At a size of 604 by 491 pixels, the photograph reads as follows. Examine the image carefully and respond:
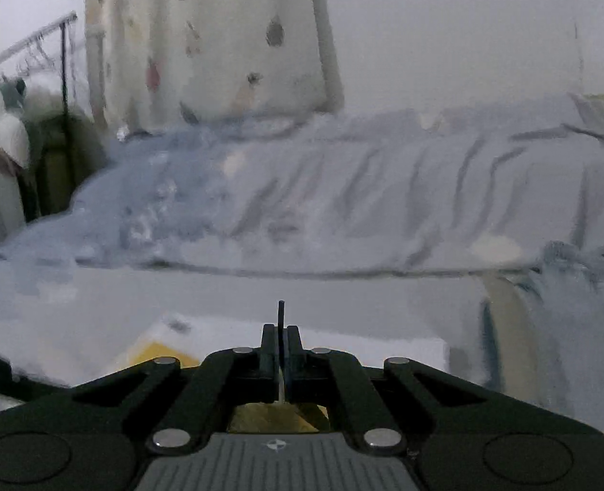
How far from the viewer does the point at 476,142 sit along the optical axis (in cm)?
80.9

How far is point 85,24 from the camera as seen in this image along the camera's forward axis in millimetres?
1304

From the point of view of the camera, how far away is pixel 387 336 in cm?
44.2

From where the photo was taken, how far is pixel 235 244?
0.74 meters

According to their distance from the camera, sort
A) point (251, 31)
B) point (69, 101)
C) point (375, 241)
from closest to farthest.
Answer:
point (375, 241) < point (251, 31) < point (69, 101)

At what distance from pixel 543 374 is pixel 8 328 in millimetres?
737

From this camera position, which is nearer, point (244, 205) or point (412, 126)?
point (244, 205)

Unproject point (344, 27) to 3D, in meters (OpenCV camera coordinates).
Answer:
(0.169, -0.800, 1.145)

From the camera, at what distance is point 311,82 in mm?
1210

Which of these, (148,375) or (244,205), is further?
(244,205)

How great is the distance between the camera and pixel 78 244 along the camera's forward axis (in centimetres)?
81.8

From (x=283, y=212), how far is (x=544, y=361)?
64.5cm

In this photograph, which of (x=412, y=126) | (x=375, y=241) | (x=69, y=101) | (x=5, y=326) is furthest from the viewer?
(x=69, y=101)

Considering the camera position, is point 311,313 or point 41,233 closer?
point 311,313

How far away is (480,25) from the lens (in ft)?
3.36

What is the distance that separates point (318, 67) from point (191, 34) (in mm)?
558

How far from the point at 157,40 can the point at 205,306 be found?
4.330 feet

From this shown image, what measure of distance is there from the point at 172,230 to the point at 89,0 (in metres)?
1.48

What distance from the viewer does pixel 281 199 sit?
839 millimetres

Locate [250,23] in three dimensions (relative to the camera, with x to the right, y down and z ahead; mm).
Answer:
(-182, -856, 1184)

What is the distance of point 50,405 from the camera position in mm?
54

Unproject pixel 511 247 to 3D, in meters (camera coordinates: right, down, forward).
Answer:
(0.412, 0.002, 0.619)

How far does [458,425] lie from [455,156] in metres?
0.84
